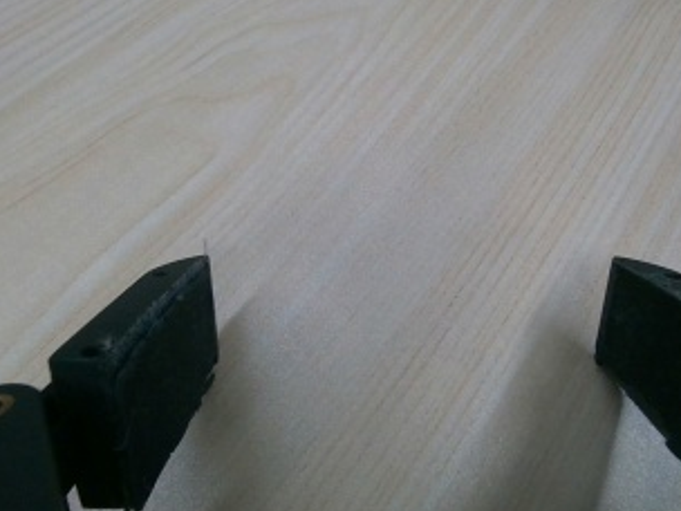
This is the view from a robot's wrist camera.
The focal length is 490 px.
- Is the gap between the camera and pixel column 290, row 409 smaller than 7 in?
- Yes
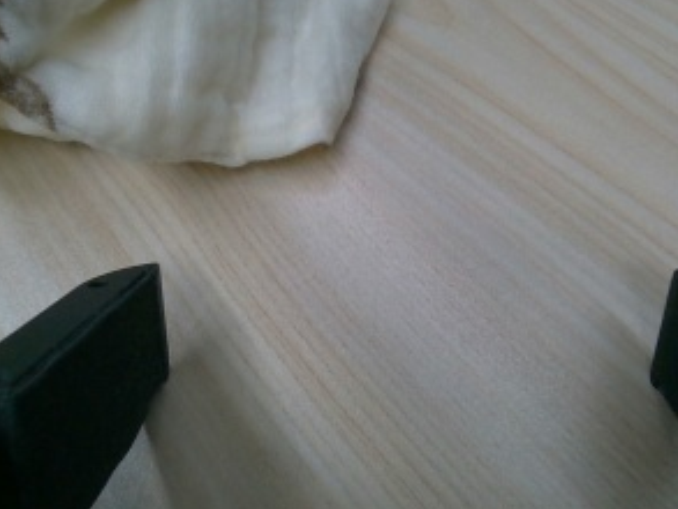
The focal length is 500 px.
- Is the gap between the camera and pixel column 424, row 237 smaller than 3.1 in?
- No
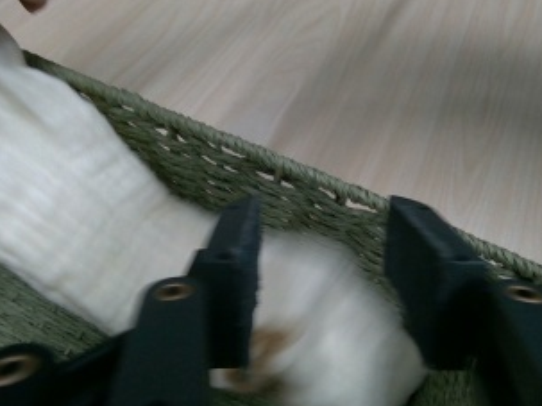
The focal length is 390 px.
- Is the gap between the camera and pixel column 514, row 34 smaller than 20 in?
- Yes
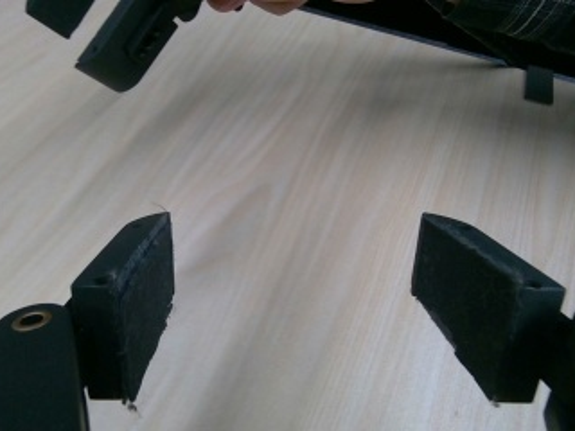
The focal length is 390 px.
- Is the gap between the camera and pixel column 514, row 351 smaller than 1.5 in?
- No
